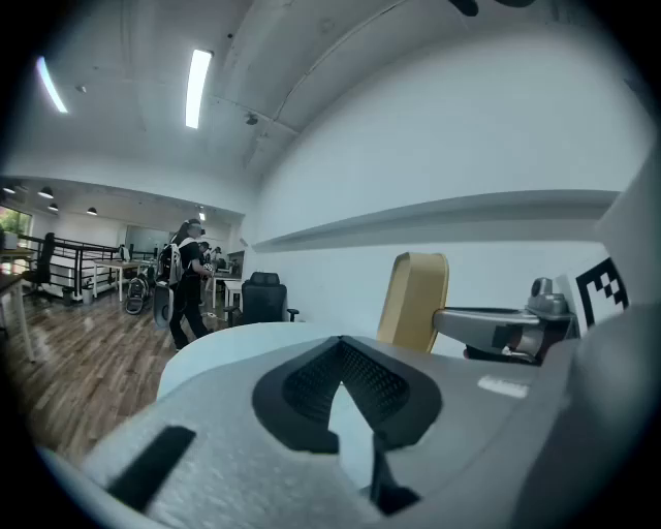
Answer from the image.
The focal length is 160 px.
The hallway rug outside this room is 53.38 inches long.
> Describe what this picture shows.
A wide-angle view from a gripper over a white table shows a tan object and part of a robotic device nearby, with a person wearing a backpack, an office chair and desks in a bright room behind.
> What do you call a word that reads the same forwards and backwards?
A word that reads the same in both directions is called a palindrome.
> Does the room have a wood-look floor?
Yes, it does.
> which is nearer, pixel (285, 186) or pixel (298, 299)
pixel (298, 299)
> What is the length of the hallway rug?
The hallway rug is 53.38 inches long.
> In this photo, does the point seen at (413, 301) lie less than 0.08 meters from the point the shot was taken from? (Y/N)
N
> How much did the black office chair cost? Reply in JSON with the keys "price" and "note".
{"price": null, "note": "The photo can't show what the chair cost."}
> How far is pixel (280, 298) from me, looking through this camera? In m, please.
1.74 meters
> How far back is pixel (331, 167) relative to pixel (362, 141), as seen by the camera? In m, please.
0.23 meters
